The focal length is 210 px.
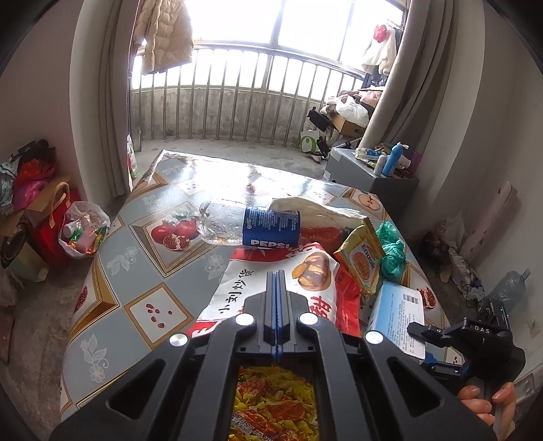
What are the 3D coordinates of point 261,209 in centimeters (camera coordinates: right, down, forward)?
(-1.4, -2.7, 28.8)

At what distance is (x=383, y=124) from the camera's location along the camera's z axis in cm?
111.0

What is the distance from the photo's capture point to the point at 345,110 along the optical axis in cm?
128.1

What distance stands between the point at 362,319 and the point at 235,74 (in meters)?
2.166

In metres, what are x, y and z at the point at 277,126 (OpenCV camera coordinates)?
(0.059, -1.090, 2.036)

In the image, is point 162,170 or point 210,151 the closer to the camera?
point 162,170

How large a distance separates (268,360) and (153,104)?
2.396 meters

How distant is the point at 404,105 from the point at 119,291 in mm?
1615

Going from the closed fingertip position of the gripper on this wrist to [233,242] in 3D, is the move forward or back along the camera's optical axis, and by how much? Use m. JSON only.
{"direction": "forward", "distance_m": 0.159}

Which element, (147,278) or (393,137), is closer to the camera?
(147,278)

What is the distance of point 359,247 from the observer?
28.2cm

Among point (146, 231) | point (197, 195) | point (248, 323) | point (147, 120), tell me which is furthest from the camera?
point (147, 120)

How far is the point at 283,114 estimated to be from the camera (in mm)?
1958

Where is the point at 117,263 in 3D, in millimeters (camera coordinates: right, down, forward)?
(-224, 51, 240)

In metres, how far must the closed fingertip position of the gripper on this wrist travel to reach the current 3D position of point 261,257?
0.149

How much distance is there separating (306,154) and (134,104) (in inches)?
77.25

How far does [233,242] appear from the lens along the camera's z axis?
0.290 meters

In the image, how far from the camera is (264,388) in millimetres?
129

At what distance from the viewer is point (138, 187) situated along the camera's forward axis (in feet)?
1.295

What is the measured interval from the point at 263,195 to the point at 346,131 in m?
1.314

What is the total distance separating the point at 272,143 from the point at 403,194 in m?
1.504

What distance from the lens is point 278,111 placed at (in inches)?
76.04

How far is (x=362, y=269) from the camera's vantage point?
0.272 metres

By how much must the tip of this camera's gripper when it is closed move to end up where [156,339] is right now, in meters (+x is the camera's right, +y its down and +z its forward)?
(-0.130, 0.091, 0.056)

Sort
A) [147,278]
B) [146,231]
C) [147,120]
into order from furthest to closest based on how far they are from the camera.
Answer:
[147,120] > [146,231] > [147,278]

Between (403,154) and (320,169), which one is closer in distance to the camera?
(403,154)

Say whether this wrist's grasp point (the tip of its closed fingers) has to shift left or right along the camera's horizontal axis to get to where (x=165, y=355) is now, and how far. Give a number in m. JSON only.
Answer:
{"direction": "left", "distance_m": 0.035}
